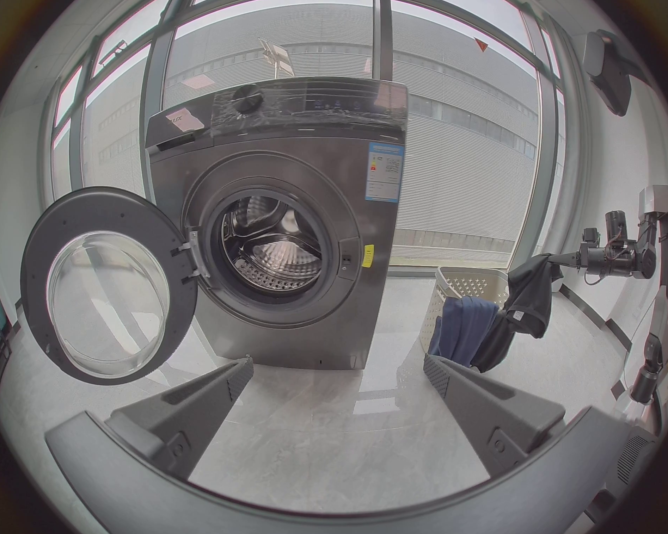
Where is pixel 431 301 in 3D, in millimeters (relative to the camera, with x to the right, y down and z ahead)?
(393, 140, 677)

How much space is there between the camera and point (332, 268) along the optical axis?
0.42 metres

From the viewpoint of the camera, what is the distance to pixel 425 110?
82.2 centimetres

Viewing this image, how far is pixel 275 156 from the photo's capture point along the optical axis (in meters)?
0.31

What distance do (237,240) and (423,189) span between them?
1113 millimetres

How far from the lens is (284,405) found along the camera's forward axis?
1.655 ft

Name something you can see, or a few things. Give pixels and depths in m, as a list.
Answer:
- steel drum (272, 255): 0.708 m

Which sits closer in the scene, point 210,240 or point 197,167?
point 197,167

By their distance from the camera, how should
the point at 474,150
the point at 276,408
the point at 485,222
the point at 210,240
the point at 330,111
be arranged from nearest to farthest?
the point at 330,111 < the point at 210,240 < the point at 276,408 < the point at 474,150 < the point at 485,222

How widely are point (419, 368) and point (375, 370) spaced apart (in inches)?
7.23

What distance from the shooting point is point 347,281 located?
0.44 meters

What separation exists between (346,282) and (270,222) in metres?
0.39

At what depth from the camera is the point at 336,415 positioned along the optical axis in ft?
1.60

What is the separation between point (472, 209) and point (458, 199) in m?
0.16

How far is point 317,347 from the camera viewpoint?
0.55 metres

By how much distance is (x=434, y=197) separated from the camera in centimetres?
108.7

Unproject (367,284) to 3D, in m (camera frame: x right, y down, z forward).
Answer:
(0.080, 0.041, 0.435)

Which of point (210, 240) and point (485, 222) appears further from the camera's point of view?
point (485, 222)
